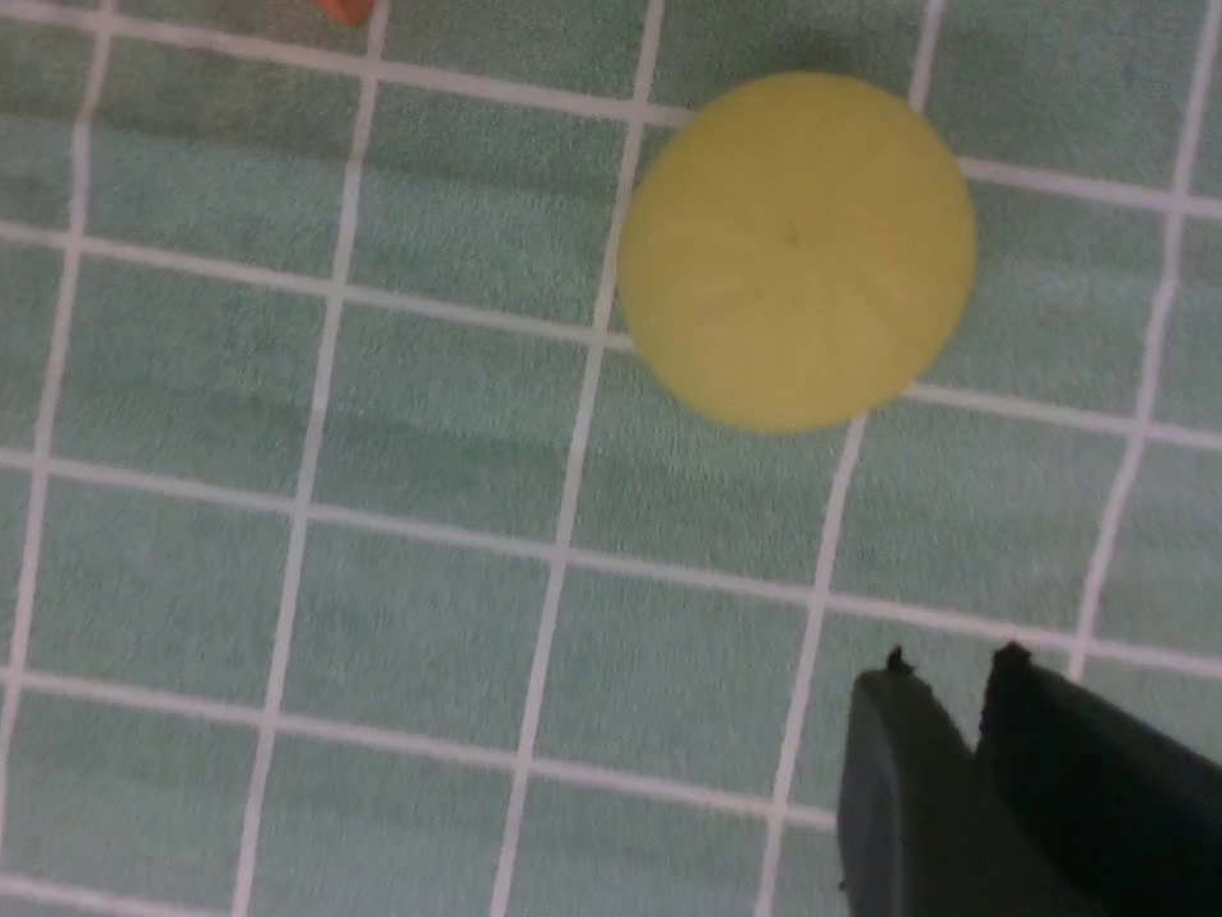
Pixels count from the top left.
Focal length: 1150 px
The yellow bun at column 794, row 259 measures 56 mm across.
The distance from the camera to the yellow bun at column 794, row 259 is 170 mm.
